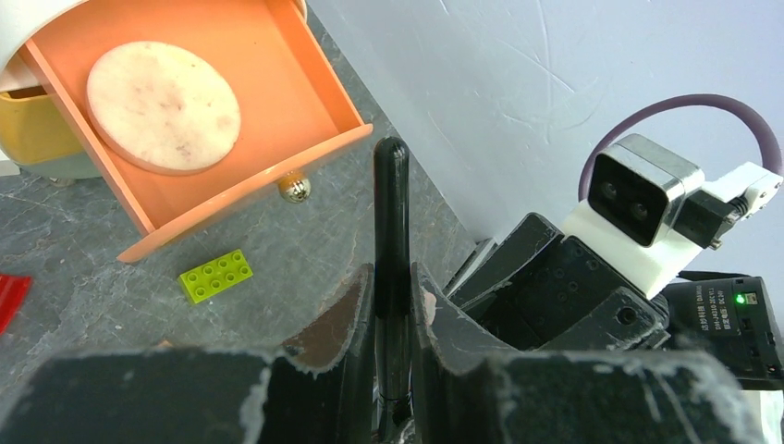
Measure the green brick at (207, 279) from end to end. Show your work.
True size ≈ 6.4 cm
Endpoints: (185, 291), (245, 261)
Size in the image = √((245 - 185)² + (291 - 261)²) = 67 px
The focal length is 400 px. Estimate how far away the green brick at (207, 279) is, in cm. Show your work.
Distance from the camera = focal length · true size / size in the image = 400 · 6.4 / 67 = 38.2 cm
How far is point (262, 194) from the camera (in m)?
0.265
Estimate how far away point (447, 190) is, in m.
0.729
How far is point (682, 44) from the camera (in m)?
0.434
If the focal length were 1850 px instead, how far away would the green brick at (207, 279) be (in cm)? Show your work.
Distance from the camera = focal length · true size / size in the image = 1850 · 6.4 / 67 = 176.7 cm
